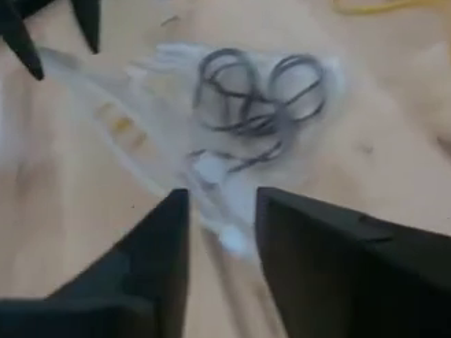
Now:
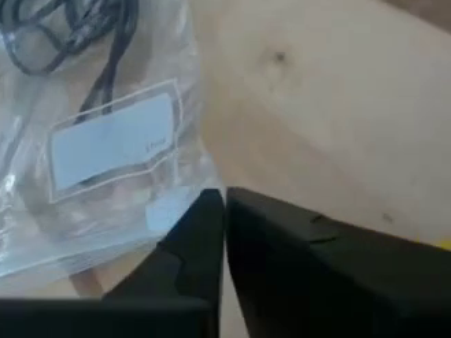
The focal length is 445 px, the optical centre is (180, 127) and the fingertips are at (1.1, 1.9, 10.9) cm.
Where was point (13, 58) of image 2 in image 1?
[197, 90]
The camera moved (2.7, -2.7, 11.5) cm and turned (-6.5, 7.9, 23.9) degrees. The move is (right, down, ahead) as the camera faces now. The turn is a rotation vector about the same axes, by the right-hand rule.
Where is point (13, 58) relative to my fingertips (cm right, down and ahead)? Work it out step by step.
Match in image 1: (197, 90)
Lens distortion: small
With the camera's turn undone = (197, 90) rotated by (6.5, -7.9, -23.9) degrees = (110, 48)
Parallax in x = 110 - 13 = 97 px
Pixels from centre = 110 - 180 = -70 px
Depth = (focal length * move right - pixels from centre * move ahead) / parallax = (445 * 2.7 - (-70) * 11.5) / 97 = (1201.5 - (-805)) / 97 = 2006.5 / 97 = 20.7 cm
Right of the camera = (x - centre x) * depth / focal length = (13 - 180) * 20.7 / 445 = -7.8 cm
Down from the camera = (y - centre y) * depth / focal length = (58 - 127) * 20.7 / 445 = -3.2 cm
Offset = (right, down, depth) - fingertips = (-7.8, -3.2, 20.7) - (1.1, 1.9, 10.9) = (-8.9, -5.1, 9.8) cm
Between the fingers? no
